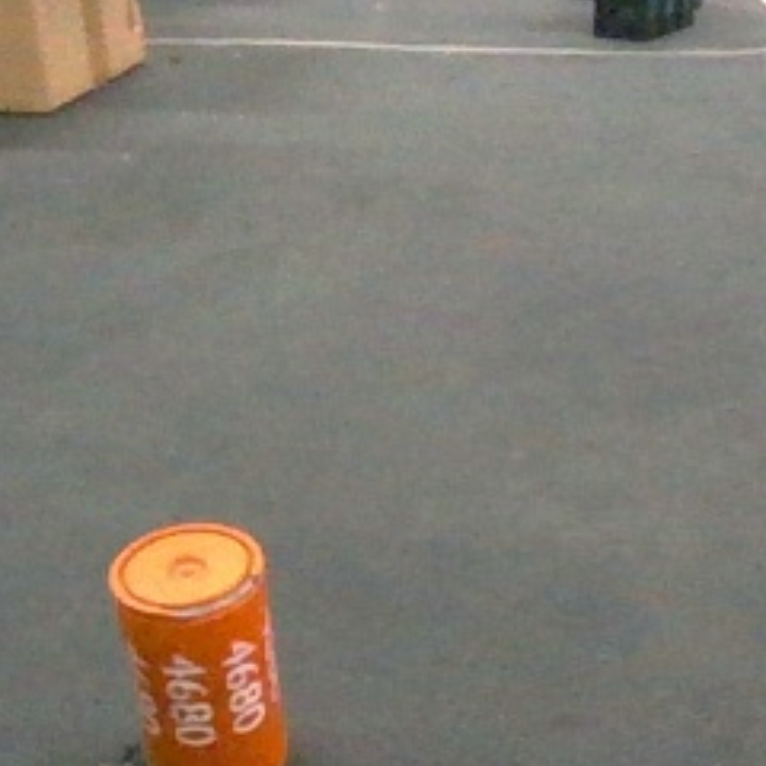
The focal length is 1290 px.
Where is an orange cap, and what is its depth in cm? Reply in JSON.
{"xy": [199, 671], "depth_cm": 37.5}
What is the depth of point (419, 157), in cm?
107.2
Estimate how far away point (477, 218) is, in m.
0.940
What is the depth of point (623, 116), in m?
1.203
